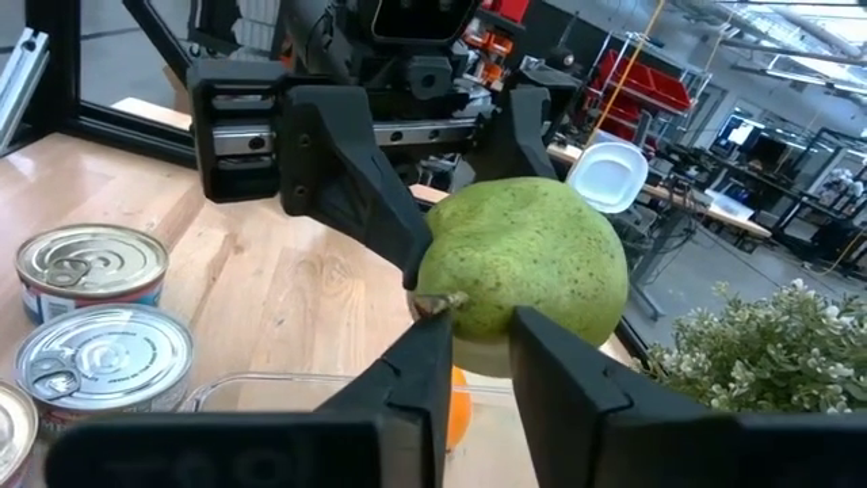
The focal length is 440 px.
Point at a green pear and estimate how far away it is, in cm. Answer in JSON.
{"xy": [524, 250], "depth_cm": 12.3}
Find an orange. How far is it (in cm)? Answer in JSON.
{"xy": [462, 415], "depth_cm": 29.4}
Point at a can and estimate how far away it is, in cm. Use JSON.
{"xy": [88, 265], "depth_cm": 29.4}
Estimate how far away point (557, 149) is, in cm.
217.7
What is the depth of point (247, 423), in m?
0.034
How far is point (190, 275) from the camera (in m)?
0.383
